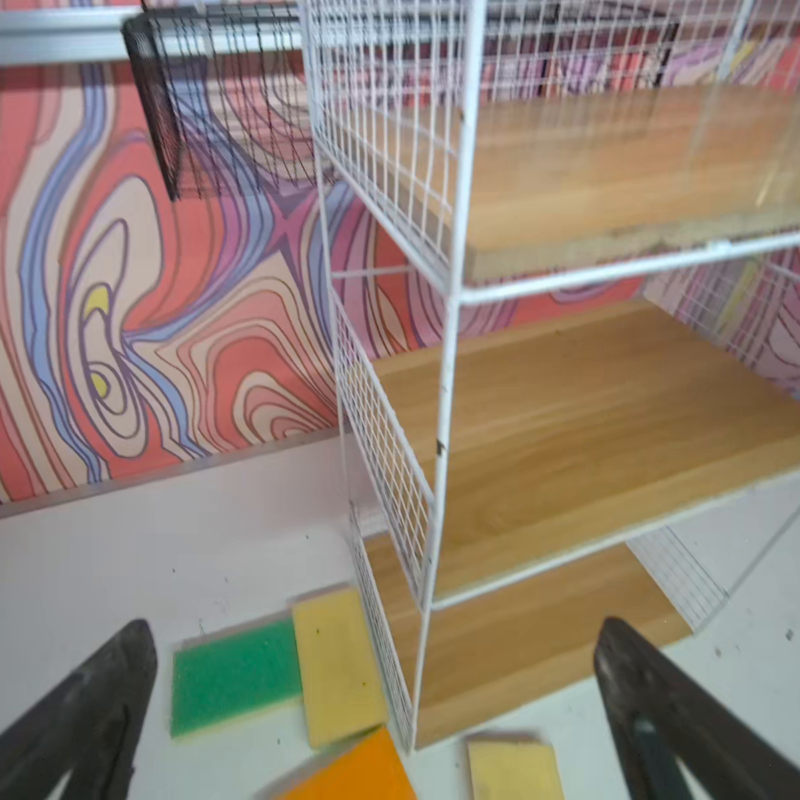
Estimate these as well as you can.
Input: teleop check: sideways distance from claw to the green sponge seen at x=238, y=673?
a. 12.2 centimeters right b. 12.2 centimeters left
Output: b.
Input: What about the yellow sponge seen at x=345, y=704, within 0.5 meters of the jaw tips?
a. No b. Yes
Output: b.
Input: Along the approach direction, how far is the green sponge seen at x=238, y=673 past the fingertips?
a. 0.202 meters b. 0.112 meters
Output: a.
